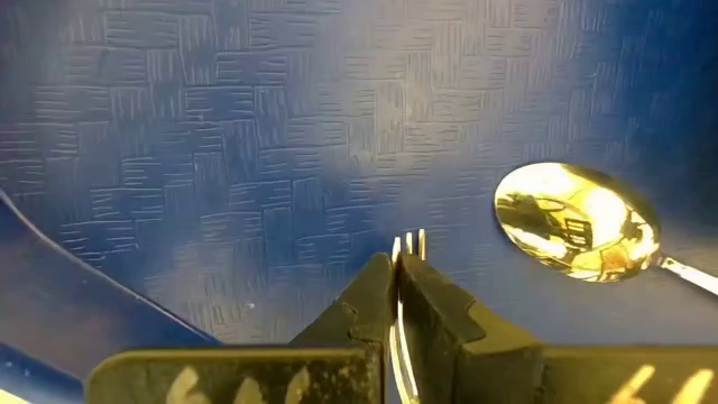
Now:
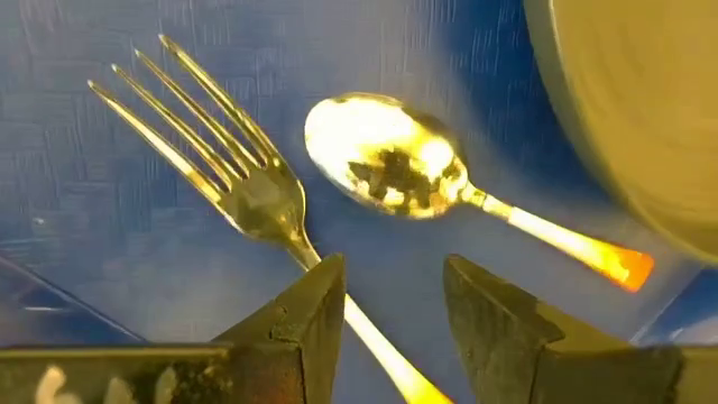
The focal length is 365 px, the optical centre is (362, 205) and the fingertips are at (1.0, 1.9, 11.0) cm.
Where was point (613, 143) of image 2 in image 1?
out of view
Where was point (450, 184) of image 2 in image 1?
[634, 246]
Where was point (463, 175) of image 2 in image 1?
[647, 237]
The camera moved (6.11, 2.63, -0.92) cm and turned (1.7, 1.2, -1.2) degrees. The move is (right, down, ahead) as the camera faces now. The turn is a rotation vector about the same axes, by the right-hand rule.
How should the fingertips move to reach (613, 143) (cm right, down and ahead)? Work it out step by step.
In image 1: out of view, so can't triangulate
Estimated depth: about 14.7 cm
Right of the camera = (x - centre x) * depth / focal length = (613 - 362) * 14.7 / 365 = 10.1 cm
Down from the camera = (y - centre y) * depth / focal length = (143 - 205) * 14.7 / 365 = -2.5 cm
Offset = (right, down, depth) - fingertips = (10.1, -2.5, 14.7) - (1.0, 1.9, 11.0) = (9.1, -4.4, 3.7) cm
If I closed now, would that point be between the fingertips? no
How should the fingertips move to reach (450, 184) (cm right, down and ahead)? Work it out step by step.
In image 1: (634, 246)
Lens distortion: small
With the camera's turn undone = (634, 246) rotated by (-1.7, -1.2, 1.2) degrees = (622, 262)
Parallax in x = 622 - 450 = 172 px
Pixels from centre = 622 - 362 = 260 px
Depth = (focal length * move right - pixels from centre * move ahead) / parallax = (365 * 6.11 - 260 * (-0.92)) / 172 = (2230.15 - (-239.2)) / 172 = 2469.35 / 172 = 14.4 cm
Right of the camera = (x - centre x) * depth / focal length = (450 - 362) * 14.4 / 365 = 3.5 cm
Down from the camera = (y - centre y) * depth / focal length = (184 - 205) * 14.4 / 365 = -0.8 cm
Offset = (right, down, depth) - fingertips = (3.5, -0.8, 14.4) - (1.0, 1.9, 11.0) = (2.5, -2.7, 3.4) cm
If I closed now, would that point be between the fingertips? no
